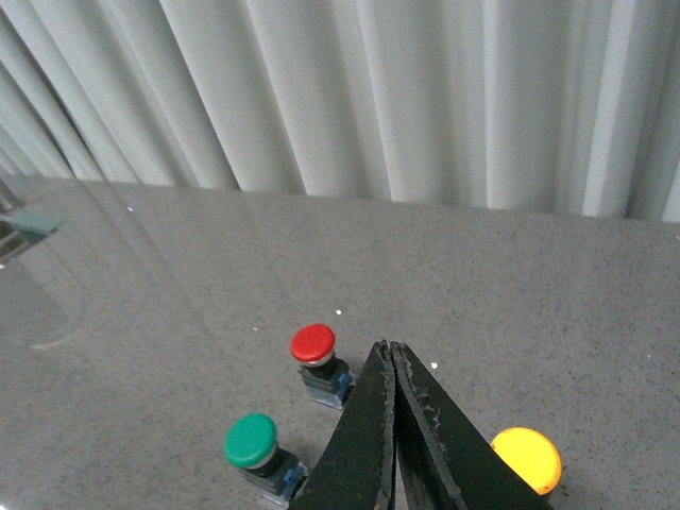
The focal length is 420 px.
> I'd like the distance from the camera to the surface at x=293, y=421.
Approx. 371 mm.
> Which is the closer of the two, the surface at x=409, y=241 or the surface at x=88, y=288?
The surface at x=409, y=241.
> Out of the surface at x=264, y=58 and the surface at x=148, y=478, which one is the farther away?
The surface at x=264, y=58.
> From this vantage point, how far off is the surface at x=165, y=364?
Approx. 460 mm.
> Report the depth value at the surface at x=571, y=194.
Approx. 530 mm.
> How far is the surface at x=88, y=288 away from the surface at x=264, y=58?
Approx. 418 mm.
